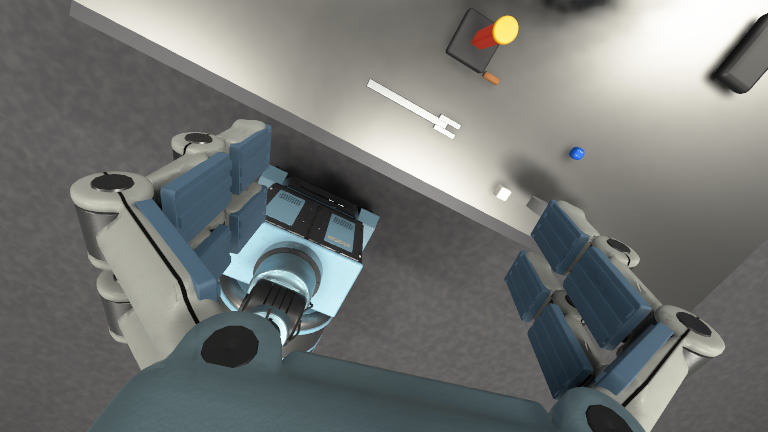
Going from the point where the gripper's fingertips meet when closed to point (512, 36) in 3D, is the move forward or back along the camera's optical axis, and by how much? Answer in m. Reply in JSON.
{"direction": "forward", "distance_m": 0.367}

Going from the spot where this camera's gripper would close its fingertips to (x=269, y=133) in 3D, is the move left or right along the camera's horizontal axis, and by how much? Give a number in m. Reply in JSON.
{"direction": "left", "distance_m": 0.053}

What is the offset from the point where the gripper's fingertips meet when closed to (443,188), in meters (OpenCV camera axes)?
(0.138, -0.064, 0.650)

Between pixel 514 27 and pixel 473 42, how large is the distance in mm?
128

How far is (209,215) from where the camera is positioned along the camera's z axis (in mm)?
99

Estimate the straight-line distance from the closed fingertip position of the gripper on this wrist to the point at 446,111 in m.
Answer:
0.640

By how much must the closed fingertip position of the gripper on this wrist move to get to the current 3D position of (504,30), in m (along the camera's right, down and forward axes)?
(0.181, -0.288, 0.364)

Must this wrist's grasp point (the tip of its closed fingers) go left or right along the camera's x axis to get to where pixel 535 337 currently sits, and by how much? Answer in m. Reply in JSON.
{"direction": "right", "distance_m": 0.052}

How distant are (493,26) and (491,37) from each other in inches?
1.00

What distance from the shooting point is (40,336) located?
6.005 feet

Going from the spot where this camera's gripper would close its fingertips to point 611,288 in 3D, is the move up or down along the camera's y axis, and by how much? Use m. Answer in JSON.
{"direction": "down", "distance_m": 0.025}

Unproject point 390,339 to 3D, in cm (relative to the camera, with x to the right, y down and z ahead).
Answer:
(3.8, 72.5, 192.0)

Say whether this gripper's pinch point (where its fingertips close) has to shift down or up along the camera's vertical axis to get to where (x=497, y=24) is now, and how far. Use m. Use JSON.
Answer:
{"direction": "up", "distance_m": 0.295}

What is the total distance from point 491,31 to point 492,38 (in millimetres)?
11

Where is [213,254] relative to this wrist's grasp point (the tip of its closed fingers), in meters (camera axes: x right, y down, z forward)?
(-0.064, 0.016, -0.040)

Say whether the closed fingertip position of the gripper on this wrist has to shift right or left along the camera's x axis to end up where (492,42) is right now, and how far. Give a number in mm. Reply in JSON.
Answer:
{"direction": "right", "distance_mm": 179}

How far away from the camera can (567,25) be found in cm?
67.4

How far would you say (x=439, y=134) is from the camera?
0.749 metres

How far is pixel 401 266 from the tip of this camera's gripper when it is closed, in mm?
1611

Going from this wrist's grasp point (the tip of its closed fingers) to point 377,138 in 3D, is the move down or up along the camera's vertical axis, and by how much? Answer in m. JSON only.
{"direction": "up", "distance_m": 0.175}
